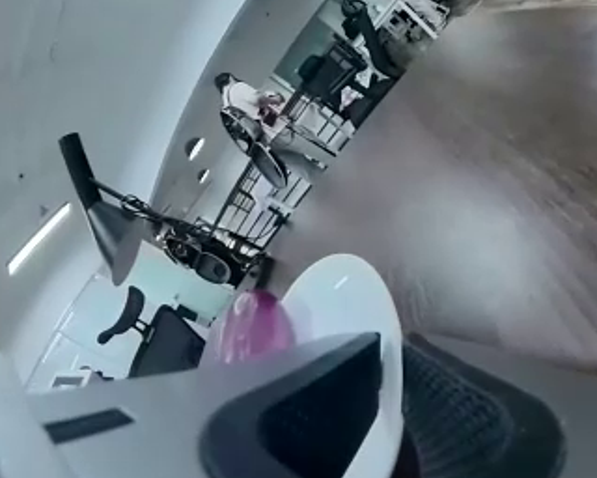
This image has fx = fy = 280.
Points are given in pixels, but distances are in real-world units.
How far is point [402, 301] to point [528, 260]?
Answer: Approx. 97 mm.
Is point [484, 254] less than 200 mm away from where the picture was taken? Reply YES or NO.
Answer: YES.
closer one? point [407, 165] / point [448, 239]
Answer: Point [448, 239].
What's the camera depth reading for point [402, 301]?
Answer: Approx. 189 mm.
Under 490 mm from the camera, point [426, 86]? Reply YES or NO.
Answer: YES.
